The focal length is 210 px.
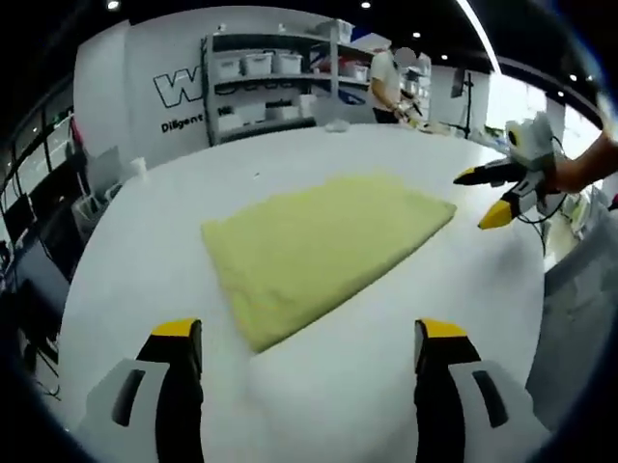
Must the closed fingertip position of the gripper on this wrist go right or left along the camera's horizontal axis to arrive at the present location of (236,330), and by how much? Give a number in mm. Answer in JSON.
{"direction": "left", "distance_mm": 65}

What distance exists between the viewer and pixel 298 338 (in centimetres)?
15.2

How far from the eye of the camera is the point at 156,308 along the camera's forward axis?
165 mm

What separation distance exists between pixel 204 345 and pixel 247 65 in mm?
2270

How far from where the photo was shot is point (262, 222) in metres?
0.286

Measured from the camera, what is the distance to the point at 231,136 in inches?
84.90

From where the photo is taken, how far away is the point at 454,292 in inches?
6.82

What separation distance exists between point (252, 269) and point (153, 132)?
2.571 meters

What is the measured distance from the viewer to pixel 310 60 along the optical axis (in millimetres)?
2294

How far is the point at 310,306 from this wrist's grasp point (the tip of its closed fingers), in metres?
0.055

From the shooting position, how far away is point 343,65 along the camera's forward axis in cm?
246.5

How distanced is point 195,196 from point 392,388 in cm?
45.7

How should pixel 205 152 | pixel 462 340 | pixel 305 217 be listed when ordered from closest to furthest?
1. pixel 462 340
2. pixel 305 217
3. pixel 205 152

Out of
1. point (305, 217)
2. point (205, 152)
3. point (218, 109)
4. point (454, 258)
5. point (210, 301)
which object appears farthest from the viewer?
point (218, 109)

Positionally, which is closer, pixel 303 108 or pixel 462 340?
pixel 462 340

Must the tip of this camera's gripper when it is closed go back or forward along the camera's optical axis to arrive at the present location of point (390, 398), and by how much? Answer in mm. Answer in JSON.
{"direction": "back", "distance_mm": 21}

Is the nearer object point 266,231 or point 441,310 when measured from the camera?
point 441,310

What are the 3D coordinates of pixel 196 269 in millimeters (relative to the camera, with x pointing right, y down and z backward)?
(-140, 47, -216)

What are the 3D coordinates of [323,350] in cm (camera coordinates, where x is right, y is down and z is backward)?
(0.8, 9.4, -14.2)

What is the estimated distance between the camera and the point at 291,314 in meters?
0.169

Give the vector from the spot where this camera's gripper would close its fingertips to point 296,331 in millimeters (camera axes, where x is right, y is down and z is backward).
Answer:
(-11, 34, -33)

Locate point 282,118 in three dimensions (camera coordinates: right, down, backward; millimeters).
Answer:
(-359, -1319, -2125)

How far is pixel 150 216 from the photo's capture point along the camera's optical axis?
1.081 ft

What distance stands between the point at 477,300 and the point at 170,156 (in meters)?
2.752

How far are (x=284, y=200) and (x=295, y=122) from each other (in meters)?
2.198

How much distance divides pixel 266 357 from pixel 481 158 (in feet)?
3.849
